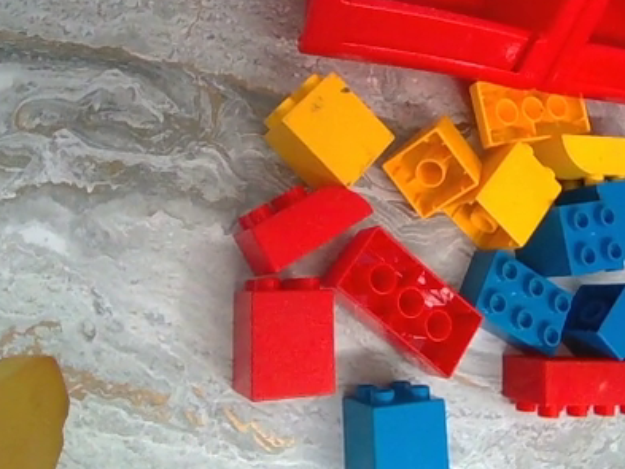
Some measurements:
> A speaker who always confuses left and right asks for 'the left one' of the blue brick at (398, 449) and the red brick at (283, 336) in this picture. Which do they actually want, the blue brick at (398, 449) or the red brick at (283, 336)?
the blue brick
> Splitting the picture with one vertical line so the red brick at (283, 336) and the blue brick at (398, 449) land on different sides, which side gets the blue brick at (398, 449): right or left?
right
